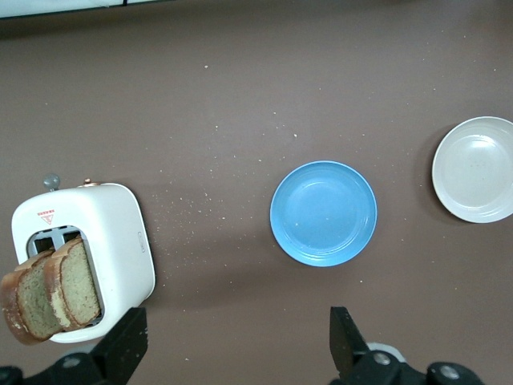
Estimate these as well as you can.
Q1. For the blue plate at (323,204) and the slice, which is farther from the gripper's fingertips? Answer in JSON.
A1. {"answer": "blue plate"}

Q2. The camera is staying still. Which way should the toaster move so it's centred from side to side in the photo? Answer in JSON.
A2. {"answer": "right"}

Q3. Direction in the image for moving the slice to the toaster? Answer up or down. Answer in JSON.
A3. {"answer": "up"}

